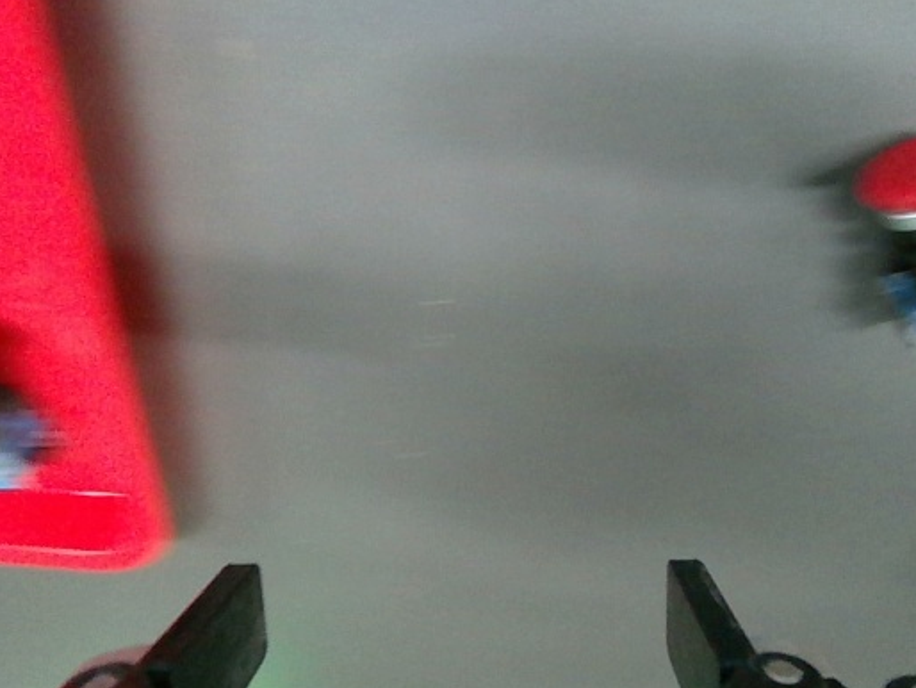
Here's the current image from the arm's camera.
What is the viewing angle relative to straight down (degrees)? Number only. 33
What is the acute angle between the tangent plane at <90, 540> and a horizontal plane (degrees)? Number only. 60
